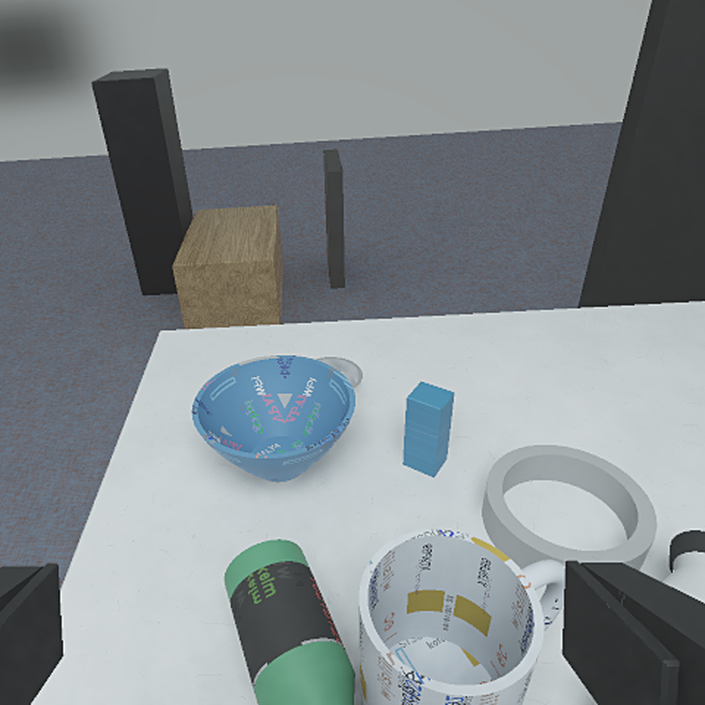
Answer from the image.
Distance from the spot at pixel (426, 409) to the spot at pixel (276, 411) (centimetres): 12.0
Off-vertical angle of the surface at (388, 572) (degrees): 0
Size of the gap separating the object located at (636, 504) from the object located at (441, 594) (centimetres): 3.6
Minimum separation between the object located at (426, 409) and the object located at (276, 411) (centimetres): 3.3
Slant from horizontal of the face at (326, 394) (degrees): 61
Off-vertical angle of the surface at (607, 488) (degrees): 0
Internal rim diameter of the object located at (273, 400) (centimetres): 10.4
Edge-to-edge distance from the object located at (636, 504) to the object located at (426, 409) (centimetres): 3.5
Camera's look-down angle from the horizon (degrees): 34
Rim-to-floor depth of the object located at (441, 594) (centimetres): 8.1
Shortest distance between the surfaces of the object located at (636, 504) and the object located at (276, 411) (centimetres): 9.4
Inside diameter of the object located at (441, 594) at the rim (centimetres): 6.5
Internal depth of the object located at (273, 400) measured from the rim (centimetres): 5.1
